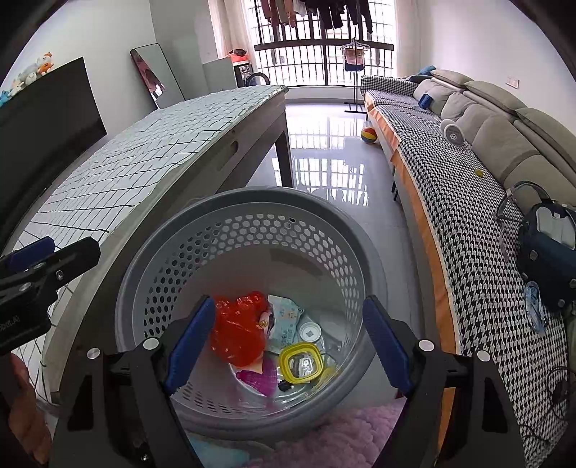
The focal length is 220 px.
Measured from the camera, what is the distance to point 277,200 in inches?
10.36

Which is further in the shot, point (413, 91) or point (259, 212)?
point (413, 91)

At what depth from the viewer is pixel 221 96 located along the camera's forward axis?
71.3cm

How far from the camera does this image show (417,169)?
749mm

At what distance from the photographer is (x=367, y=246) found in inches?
7.37

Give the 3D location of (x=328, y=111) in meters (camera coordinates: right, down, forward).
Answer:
(0.563, -1.927, 2.724)

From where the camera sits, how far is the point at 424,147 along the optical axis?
0.84m

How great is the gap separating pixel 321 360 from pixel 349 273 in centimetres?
20.3

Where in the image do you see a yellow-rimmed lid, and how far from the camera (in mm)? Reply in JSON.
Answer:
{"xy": [301, 362], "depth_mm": 347}

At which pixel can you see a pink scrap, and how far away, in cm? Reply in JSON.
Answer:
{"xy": [257, 380], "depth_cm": 33.0}

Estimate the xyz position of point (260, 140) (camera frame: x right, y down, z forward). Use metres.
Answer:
(-0.083, -0.303, 0.589)

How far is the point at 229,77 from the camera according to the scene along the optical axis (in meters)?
1.74

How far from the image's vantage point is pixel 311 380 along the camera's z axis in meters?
0.32

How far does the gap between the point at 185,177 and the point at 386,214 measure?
1202 millimetres

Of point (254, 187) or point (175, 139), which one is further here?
point (175, 139)

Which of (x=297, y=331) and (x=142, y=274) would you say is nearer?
(x=142, y=274)

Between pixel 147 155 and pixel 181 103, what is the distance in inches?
29.60

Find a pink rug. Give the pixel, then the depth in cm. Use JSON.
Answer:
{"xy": [342, 432], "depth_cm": 29.7}

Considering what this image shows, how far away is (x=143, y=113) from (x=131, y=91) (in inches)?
11.50

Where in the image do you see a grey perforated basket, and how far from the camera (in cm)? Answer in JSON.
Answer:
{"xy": [252, 194], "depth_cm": 26.5}

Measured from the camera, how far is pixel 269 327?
0.36 m

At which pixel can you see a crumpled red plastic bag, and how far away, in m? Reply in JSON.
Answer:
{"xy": [234, 335], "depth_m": 0.272}
